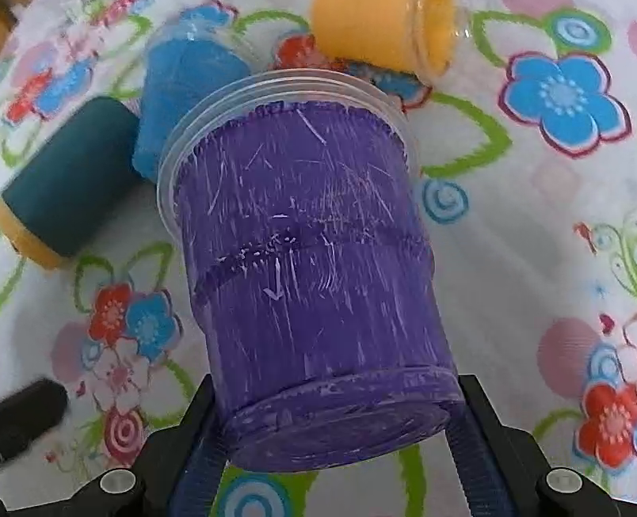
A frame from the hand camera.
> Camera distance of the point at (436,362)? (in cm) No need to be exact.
~9 cm.
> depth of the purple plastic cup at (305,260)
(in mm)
~89 mm.
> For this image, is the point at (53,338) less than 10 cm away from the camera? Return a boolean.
False
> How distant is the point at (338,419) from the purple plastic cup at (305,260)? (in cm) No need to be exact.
~3 cm.
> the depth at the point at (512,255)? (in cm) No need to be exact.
~22 cm.
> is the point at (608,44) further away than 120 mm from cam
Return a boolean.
True
